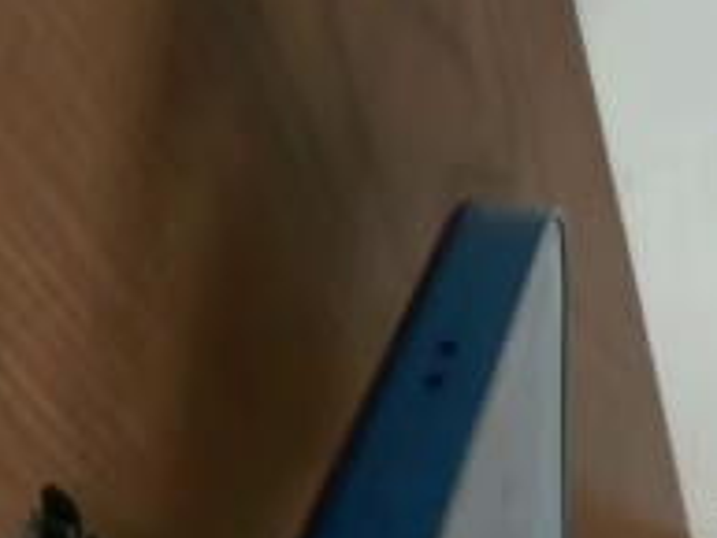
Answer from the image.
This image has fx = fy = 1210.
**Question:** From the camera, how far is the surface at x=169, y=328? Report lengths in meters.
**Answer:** 0.399

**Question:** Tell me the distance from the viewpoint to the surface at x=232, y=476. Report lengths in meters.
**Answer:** 0.456

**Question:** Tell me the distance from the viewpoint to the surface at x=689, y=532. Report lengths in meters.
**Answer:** 0.924

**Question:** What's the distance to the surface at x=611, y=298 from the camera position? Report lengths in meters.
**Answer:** 0.650

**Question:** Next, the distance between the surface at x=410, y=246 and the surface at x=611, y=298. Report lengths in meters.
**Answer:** 0.203

